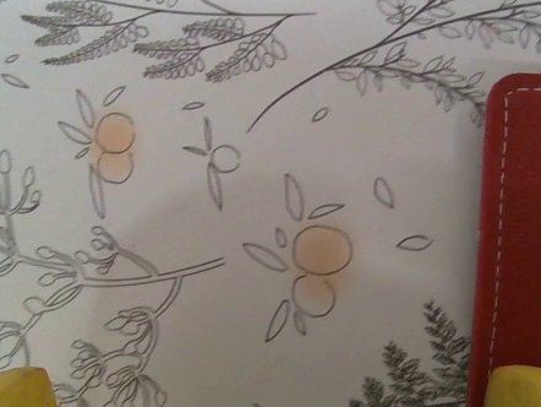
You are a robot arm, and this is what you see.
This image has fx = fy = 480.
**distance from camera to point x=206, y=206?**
111 millimeters.

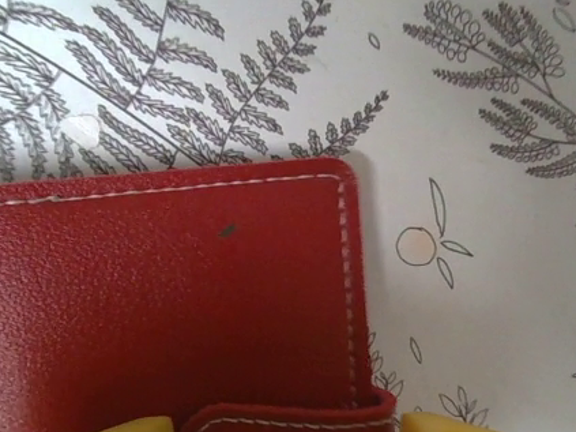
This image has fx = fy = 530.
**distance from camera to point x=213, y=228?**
91 millimeters.

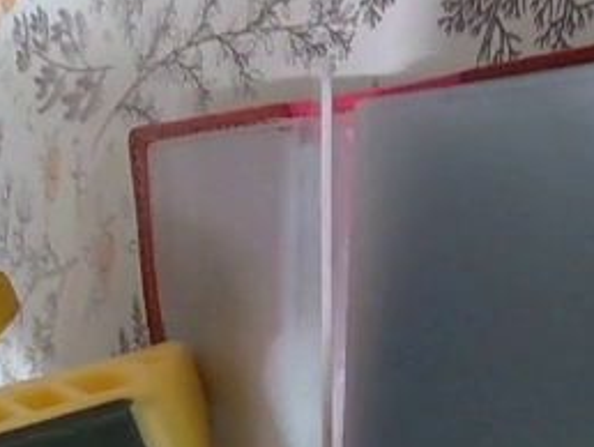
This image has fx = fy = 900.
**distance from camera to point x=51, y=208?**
297 millimeters.

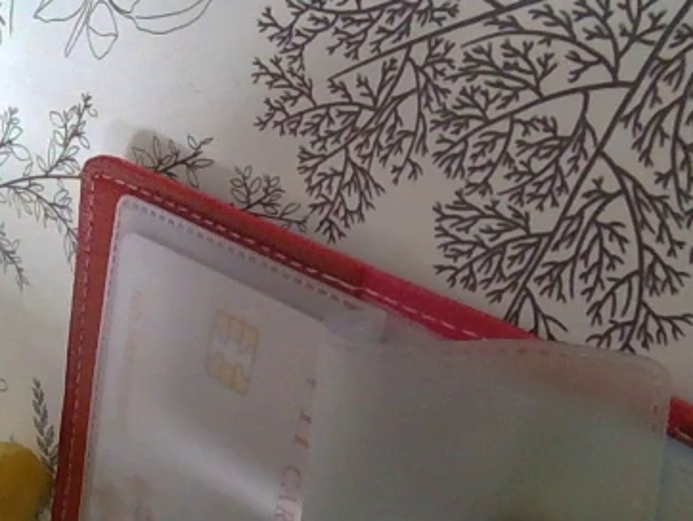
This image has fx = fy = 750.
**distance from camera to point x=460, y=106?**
94 millimeters.

